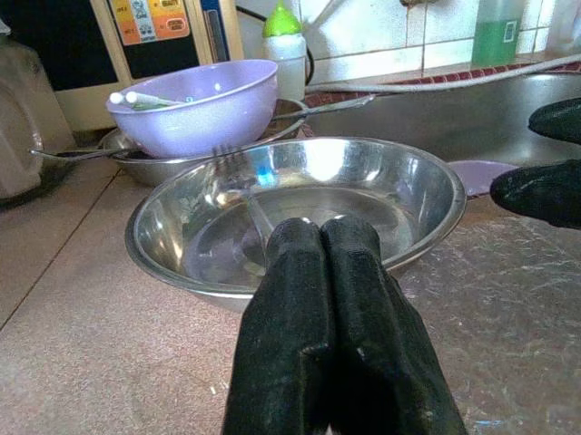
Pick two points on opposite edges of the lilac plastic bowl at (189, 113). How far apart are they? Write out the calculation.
Real size ≈ 12.0 cm
Endpoints: (121, 129), (275, 95)
Apparent size = sqrt((275 - 121)^2 + (129 - 95)^2) = 158 px
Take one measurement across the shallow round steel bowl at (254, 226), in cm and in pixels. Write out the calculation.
Real size ≈ 15.1 cm
Endpoints: (133, 258), (455, 174)
Apparent size = sqrt((455 - 133)^2 + (258 - 174)^2) = 333 px
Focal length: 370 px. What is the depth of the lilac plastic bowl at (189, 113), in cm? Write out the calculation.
Distance from the camera = focal length * real size / apparent size = 370 * 12.0 / 158 = 28.1 cm
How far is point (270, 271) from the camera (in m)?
0.074
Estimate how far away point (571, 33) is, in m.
0.518
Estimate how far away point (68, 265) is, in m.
0.218
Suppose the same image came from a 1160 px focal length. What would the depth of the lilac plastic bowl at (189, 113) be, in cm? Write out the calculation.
Distance from the camera = focal length * real size / apparent size = 1160 * 12.0 / 158 = 88.1 cm
